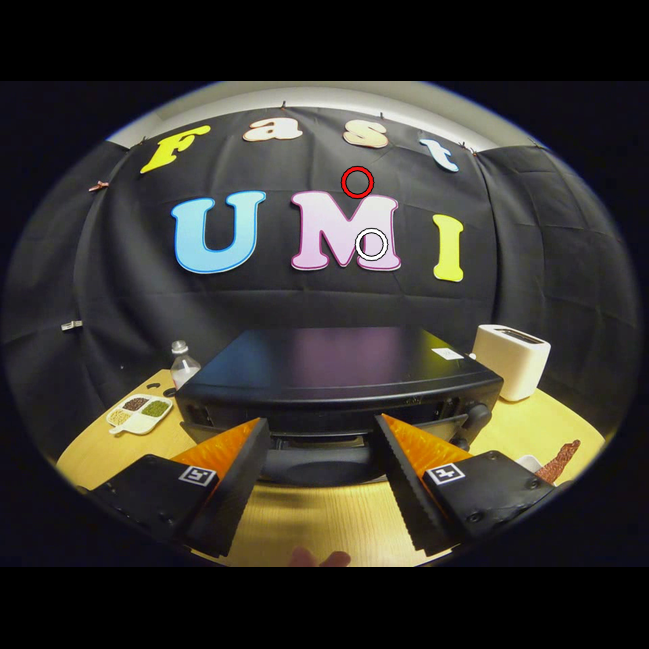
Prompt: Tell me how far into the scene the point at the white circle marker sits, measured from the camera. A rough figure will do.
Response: Roughly 0.65 m.

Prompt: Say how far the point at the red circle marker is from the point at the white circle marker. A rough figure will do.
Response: Roughly 0.27 m.

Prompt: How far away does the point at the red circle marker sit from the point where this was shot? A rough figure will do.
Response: Roughly 0.60 m.

